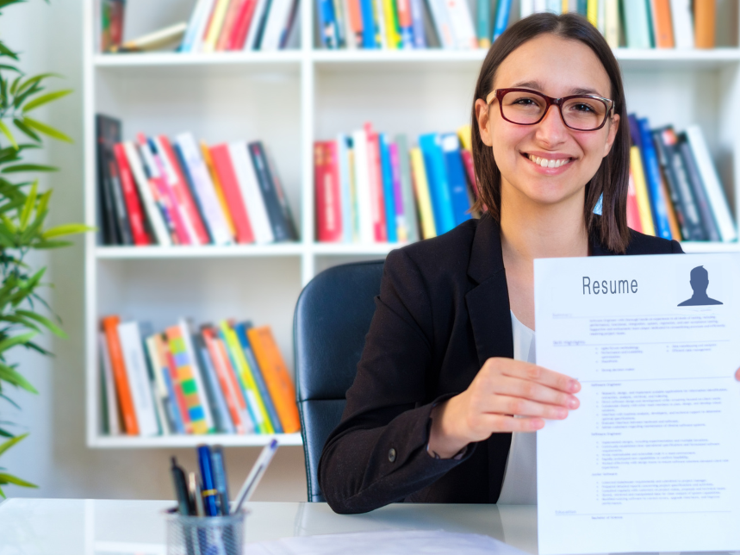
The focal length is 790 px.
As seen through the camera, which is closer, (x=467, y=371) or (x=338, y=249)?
(x=467, y=371)

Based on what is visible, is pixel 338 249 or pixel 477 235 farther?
pixel 338 249

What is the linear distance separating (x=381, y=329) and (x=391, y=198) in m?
0.98

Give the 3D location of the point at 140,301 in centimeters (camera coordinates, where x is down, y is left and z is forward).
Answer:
(7, 67, 234)

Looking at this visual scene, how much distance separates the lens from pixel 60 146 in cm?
232

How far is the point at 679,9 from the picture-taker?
199 cm

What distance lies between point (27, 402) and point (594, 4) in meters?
1.93

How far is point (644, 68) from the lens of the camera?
217 centimetres

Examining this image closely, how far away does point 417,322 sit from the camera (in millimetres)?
1129

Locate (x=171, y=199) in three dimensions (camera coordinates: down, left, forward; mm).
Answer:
(-204, 517, 2083)

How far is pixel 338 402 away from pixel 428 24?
1285 mm

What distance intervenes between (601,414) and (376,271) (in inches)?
24.5

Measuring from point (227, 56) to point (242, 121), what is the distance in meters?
0.31

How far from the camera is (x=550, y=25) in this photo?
1179mm

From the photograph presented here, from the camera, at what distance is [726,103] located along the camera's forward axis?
2.10 m

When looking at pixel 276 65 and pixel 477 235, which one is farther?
pixel 276 65

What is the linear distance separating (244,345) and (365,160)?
0.59m

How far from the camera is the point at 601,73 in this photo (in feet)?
3.78

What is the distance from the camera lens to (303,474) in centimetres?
231

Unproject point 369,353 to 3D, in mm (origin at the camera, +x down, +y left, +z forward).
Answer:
(105, 1, 1087)

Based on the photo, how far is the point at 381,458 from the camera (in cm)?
91
